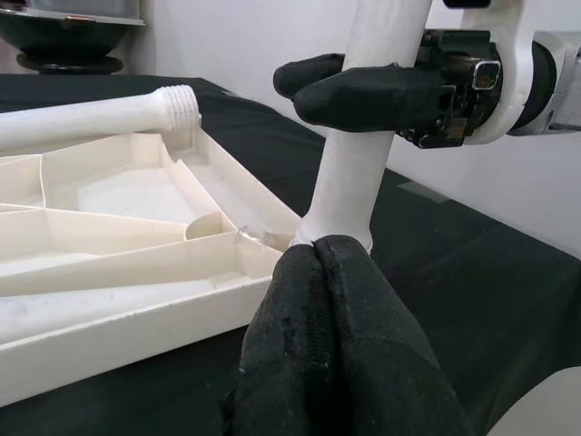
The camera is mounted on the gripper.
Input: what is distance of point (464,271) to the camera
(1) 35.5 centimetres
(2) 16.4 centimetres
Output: (1)
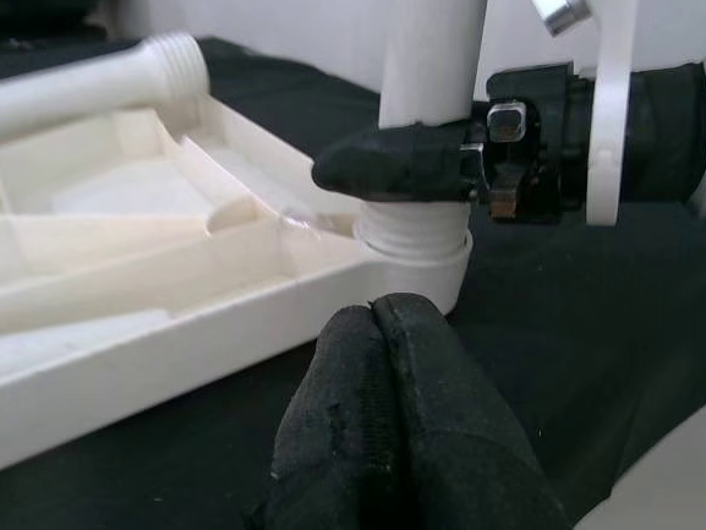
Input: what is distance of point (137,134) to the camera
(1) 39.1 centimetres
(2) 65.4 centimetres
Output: (1)
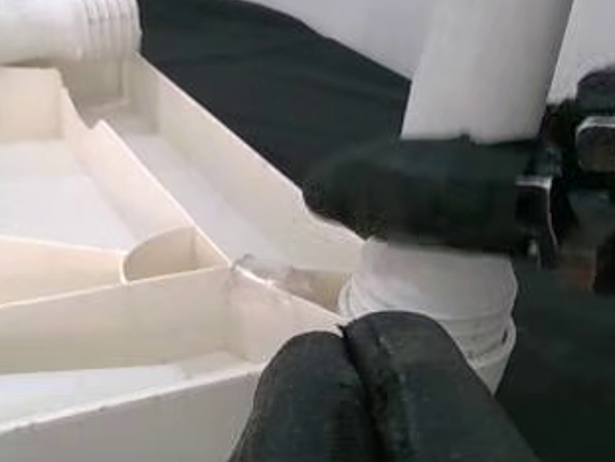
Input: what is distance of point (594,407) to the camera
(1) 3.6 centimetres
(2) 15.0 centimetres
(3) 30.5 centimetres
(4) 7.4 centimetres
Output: (3)
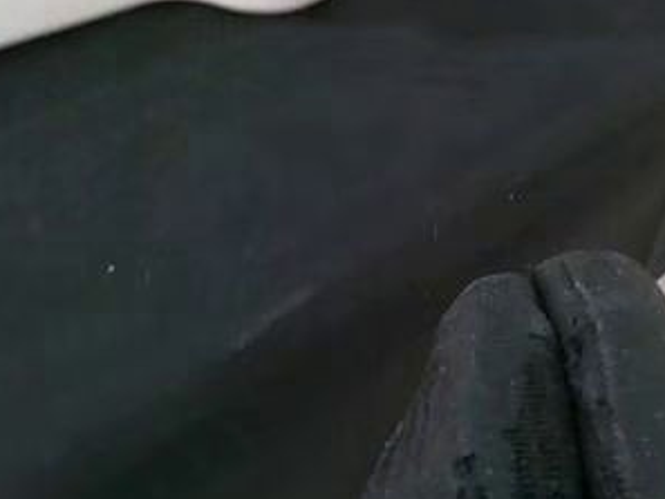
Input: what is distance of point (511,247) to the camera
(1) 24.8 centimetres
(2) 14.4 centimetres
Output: (1)
